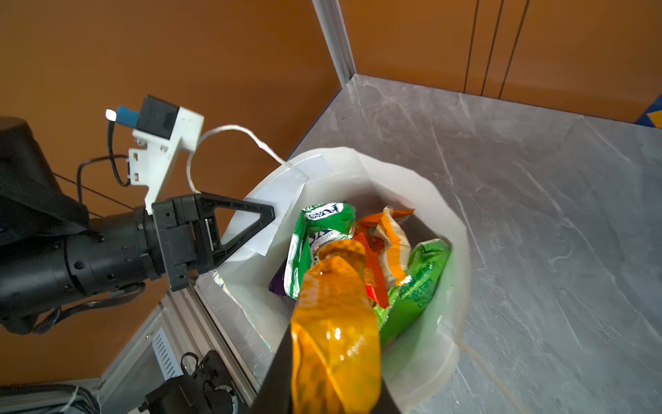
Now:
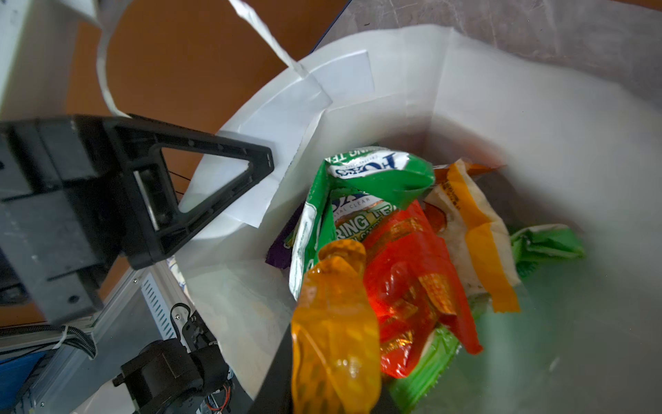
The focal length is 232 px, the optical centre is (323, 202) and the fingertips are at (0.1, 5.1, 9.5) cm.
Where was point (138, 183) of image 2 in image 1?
[206, 225]
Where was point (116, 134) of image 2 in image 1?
[200, 201]
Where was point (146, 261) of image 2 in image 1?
[205, 269]
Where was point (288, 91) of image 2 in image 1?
[282, 175]
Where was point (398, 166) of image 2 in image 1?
[339, 210]
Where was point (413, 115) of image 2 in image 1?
[361, 182]
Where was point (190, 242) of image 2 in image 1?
[225, 261]
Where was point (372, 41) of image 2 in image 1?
[322, 151]
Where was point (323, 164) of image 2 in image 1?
[301, 212]
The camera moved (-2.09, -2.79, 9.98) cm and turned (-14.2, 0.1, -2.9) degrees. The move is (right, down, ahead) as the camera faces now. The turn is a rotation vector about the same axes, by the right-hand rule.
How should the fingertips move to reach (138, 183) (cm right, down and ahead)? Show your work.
Same point in image 1: (206, 225)
Lens distortion: small
With the camera's turn undone = (206, 225) rotated by (14.2, -0.1, 2.9) degrees = (205, 161)
Disparity in x = 205 - 138 = 67 px
Pixels from centre = 205 - 323 = -118 px
Depth = (focal length * move right - pixels from centre * move ahead) / disparity = (232 * (-2.09) - (-118) * 9.98) / 67 = (-484.88 - (-1177.64)) / 67 = 692.76 / 67 = 10.3 cm
Right of the camera = (x - centre x) * depth / focal length = (138 - 323) * 10.3 / 232 = -8.2 cm
Down from the camera = (y - centre y) * depth / focal length = (183 - 202) * 10.3 / 232 = -0.8 cm
Offset = (right, down, depth) - fingertips = (-8.2, -0.8, 10.3) - (0.1, 5.1, 9.5) = (-8.3, -5.9, 0.8) cm
Would closing now pinch that exact spot? no
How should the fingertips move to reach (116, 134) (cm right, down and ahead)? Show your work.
Same point in image 1: (200, 201)
Lens distortion: small
With the camera's turn undone = (200, 201) rotated by (14.2, -0.1, 2.9) degrees = (197, 136)
Disparity in x = 197 - 116 = 81 px
Pixels from centre = 197 - 323 = -126 px
Depth = (focal length * move right - pixels from centre * move ahead) / disparity = (232 * (-2.09) - (-126) * 9.98) / 81 = (-484.88 - (-1257.48)) / 81 = 772.6 / 81 = 9.5 cm
Right of the camera ≈ -8.5 cm
Down from the camera ≈ -2.6 cm
Offset = (right, down, depth) - fingertips = (-8.5, -2.6, 9.5) - (0.1, 5.1, 9.5) = (-8.6, -7.7, 0.0) cm
Would closing now pinch that exact spot? no
